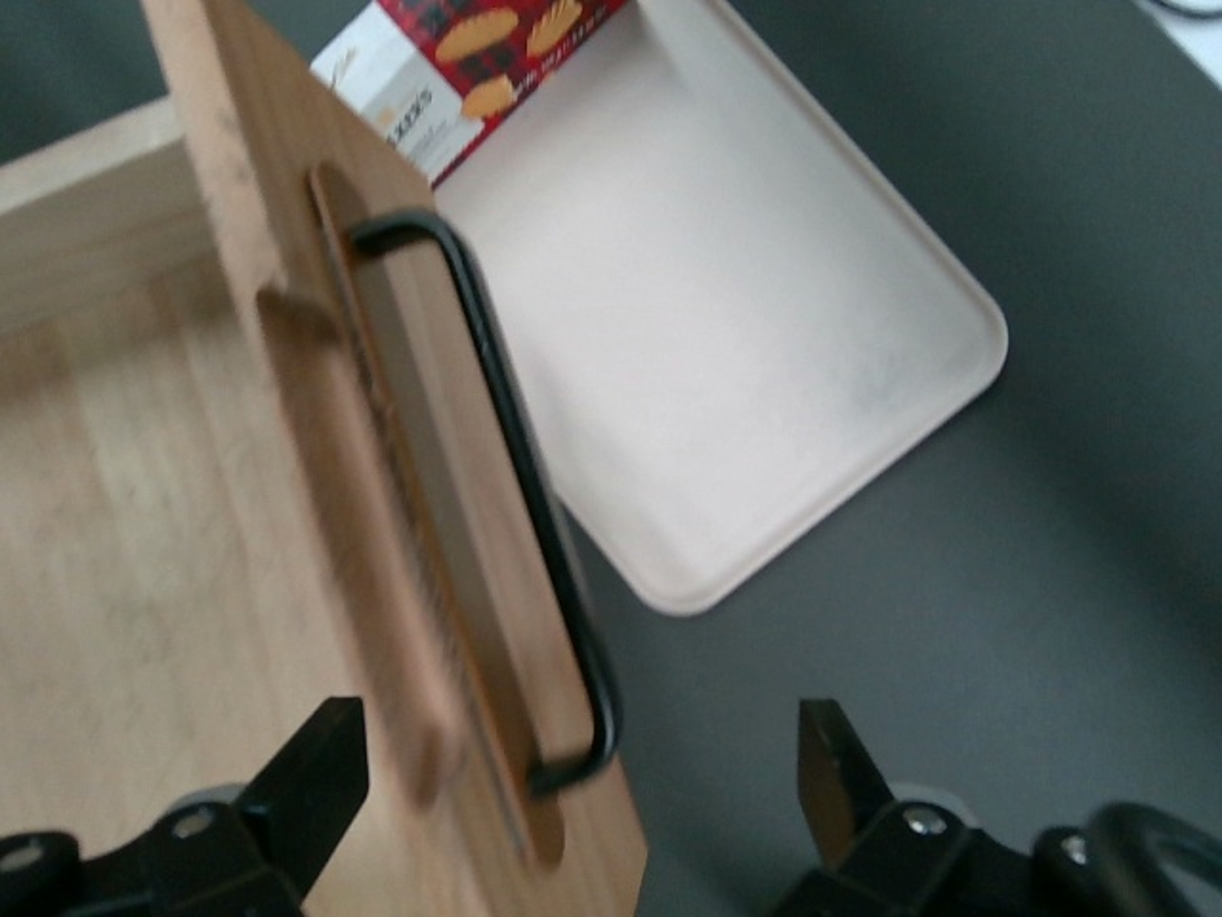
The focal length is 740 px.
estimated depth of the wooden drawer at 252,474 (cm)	28.3
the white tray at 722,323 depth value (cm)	44.8
